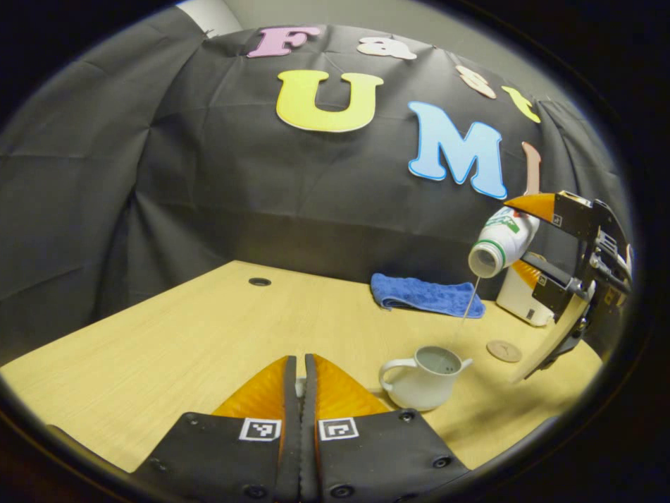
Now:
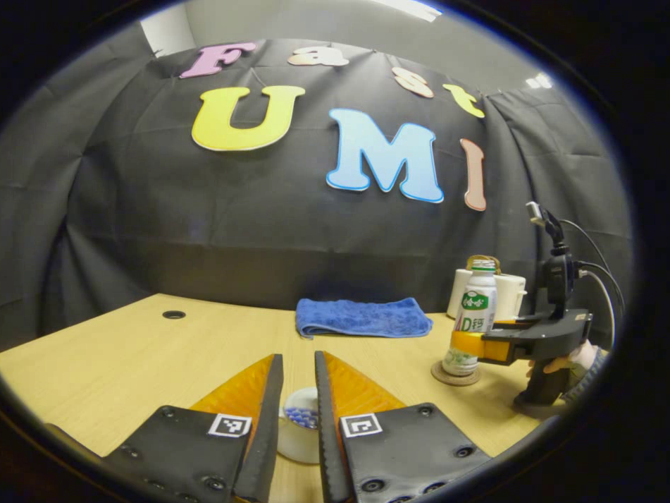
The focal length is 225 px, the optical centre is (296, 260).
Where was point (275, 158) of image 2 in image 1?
[360, 142]
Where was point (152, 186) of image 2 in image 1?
[237, 158]
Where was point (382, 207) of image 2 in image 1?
[454, 198]
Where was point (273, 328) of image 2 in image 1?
[353, 299]
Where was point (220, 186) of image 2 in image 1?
[309, 163]
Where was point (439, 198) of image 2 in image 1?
[503, 195]
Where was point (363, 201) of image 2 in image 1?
[439, 190]
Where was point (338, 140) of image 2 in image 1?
[418, 131]
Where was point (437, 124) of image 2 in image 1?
[501, 125]
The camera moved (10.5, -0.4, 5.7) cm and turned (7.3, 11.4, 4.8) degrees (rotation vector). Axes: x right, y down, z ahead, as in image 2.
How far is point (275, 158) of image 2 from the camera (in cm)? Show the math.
Same point in image 1: (360, 142)
Lens distortion: too large to triangulate
Estimated depth ~ 59.3 cm
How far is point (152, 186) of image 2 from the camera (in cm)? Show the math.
Same point in image 1: (237, 158)
Lens distortion: too large to triangulate
Estimated depth ~ 55.5 cm
